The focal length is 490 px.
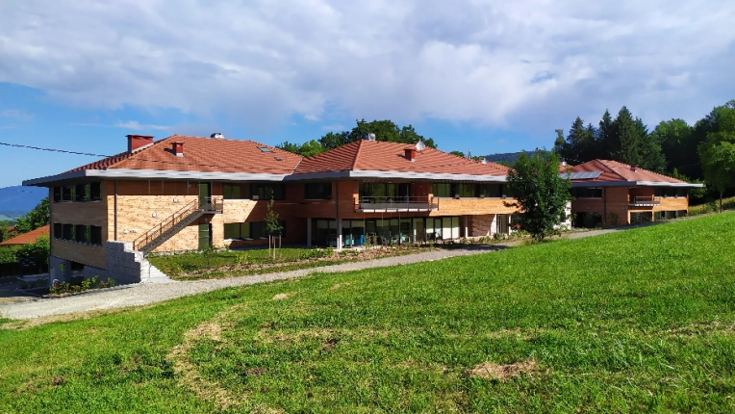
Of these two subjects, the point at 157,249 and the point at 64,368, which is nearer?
the point at 64,368

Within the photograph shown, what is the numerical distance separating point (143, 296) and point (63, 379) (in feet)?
34.4

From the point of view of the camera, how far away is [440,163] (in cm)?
3769

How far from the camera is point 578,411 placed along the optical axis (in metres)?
5.34

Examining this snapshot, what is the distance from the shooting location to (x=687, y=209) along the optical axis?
5544 cm

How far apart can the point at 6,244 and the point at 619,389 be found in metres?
62.4

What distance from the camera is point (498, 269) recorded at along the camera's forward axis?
15078 millimetres

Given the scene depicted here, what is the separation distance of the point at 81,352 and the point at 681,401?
1066cm

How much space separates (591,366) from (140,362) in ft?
25.3

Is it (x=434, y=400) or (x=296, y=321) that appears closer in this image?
(x=434, y=400)

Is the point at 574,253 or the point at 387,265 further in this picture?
the point at 387,265

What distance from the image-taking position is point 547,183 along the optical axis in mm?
29297

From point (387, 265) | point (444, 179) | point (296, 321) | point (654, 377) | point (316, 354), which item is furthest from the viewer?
point (444, 179)

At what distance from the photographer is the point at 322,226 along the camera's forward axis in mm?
34406

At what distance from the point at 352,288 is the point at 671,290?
8.19 metres

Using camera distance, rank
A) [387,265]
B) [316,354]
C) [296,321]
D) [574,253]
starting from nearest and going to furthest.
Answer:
[316,354]
[296,321]
[574,253]
[387,265]

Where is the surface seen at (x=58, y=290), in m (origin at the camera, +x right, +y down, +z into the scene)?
(-15.76, 4.24, 24.94)

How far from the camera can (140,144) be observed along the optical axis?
109ft

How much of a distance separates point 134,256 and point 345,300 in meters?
15.1

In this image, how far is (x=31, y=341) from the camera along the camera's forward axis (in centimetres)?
1192

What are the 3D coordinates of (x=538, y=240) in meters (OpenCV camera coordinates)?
(10.57, 2.05, 30.28)

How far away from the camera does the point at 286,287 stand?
16516 mm

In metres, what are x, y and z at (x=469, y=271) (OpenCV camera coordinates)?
(3.19, 2.02, 15.23)
